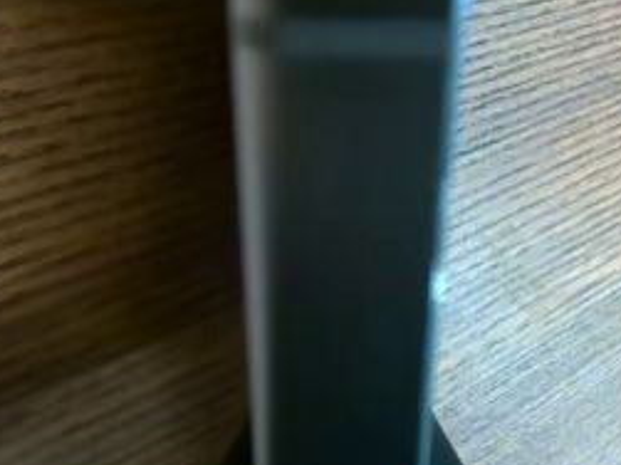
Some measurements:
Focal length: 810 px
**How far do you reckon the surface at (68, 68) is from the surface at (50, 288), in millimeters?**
about 25 millimeters

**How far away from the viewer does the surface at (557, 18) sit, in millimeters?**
about 127 millimeters

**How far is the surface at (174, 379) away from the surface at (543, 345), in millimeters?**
about 91 millimeters

